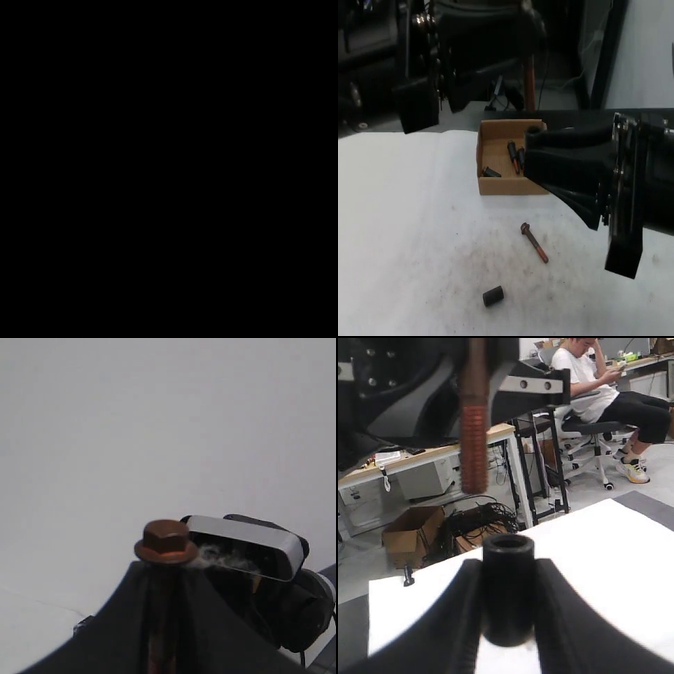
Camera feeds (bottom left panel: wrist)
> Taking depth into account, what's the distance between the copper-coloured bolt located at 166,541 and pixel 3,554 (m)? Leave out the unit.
0.691
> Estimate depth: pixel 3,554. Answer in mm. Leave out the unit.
705
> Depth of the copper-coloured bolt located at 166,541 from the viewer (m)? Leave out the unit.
0.107
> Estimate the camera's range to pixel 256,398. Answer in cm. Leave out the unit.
52.8
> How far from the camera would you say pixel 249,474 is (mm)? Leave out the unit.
572
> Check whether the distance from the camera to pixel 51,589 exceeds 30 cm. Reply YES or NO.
YES.
